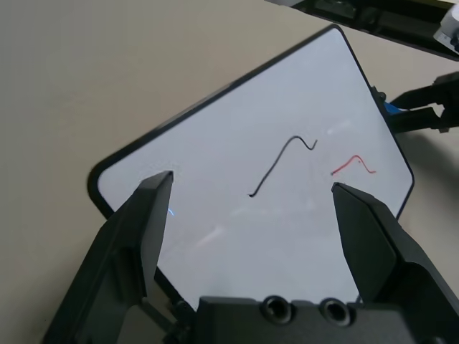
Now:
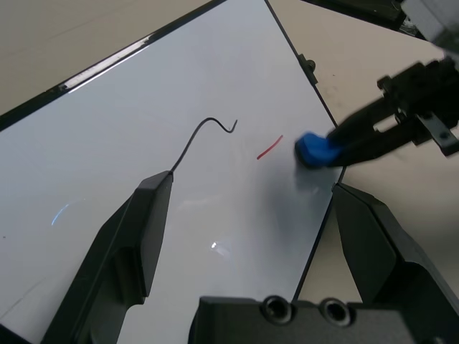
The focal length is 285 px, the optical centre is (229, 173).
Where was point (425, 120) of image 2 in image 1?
out of view
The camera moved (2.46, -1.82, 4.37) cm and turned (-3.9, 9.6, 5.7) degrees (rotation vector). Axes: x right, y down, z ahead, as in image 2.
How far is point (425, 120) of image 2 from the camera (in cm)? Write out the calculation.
Match in image 1: out of view, so can't triangulate
Depth: about 20.5 cm
